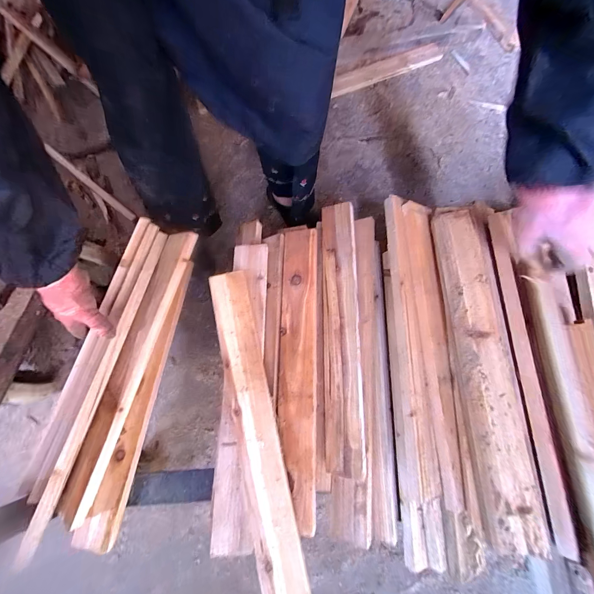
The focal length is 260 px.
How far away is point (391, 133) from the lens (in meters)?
0.881

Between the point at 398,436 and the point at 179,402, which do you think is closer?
the point at 398,436

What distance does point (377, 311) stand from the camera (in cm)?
46.7

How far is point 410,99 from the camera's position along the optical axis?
3.064ft

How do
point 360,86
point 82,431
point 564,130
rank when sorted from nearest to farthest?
point 564,130, point 82,431, point 360,86

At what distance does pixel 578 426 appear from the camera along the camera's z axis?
0.325m

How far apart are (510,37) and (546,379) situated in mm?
1397

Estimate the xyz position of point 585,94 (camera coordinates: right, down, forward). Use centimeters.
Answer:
(28.3, -19.9, 25.1)

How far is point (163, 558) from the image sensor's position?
22.92 inches

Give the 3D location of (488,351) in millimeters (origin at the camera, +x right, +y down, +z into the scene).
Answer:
(278, 79, 372)

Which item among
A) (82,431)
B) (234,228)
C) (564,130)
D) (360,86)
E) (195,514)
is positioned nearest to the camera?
(564,130)

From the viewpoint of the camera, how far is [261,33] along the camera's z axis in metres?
0.322

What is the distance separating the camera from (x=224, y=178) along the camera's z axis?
86.0cm

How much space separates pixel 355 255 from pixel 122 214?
70.6 cm

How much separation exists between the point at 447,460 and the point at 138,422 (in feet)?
1.651

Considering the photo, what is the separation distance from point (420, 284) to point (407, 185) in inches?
20.79

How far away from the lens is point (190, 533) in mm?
586

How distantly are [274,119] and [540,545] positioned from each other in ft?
2.247

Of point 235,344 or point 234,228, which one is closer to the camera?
point 235,344

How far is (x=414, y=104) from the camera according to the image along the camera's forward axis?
924 mm

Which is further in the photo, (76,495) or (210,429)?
(210,429)

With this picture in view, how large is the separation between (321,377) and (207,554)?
1.652 feet

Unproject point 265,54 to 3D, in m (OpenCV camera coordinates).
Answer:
(-0.042, -0.322, 0.341)
